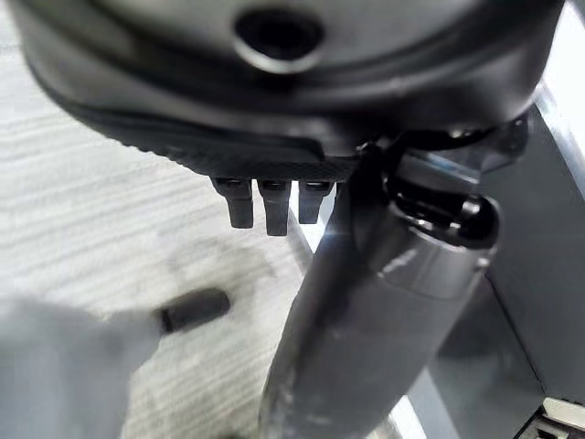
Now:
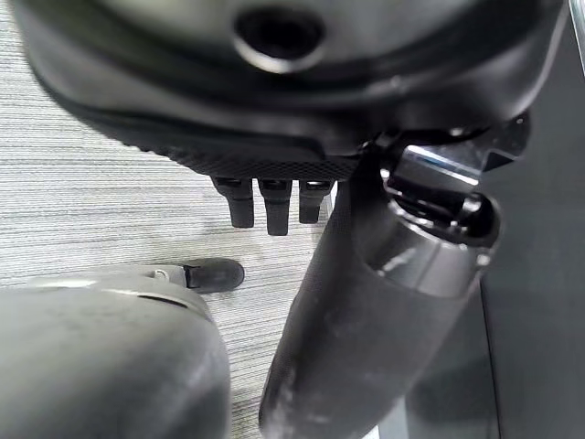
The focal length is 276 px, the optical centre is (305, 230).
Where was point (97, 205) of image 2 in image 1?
[49, 283]
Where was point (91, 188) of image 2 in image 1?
[38, 268]
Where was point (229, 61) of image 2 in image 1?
on the gripper
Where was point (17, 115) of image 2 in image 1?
out of view
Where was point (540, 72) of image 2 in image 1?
on the gripper
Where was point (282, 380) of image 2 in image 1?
on the gripper
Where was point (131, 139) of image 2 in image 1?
on the gripper
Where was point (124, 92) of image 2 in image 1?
on the gripper
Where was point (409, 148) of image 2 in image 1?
moved
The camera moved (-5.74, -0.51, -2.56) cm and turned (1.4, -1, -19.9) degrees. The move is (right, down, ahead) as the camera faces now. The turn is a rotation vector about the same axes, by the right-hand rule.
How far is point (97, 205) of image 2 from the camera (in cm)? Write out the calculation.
Match in image 1: (49, 283)
Lens distortion: small
With the camera's turn undone = (49, 283) rotated by (-1.4, 1, 19.9) degrees = (54, 201)
Disparity in x = 54 - 97 = -43 px
Pixels from centre = 54 - 305 = -251 px
Depth = (focal length * move right - pixels from centre * move ahead) / disparity = (276 * (-5.74) - (-251) * (-2.56)) / (-43) = (-1584.24 - 642.56) / (-43) = -2226.8 / (-43) = 51.8 cm
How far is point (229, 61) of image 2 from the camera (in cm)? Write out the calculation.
Match in image 1: it moves with the camera, so can't triangulate
Estimated depth ~ 4.7 cm
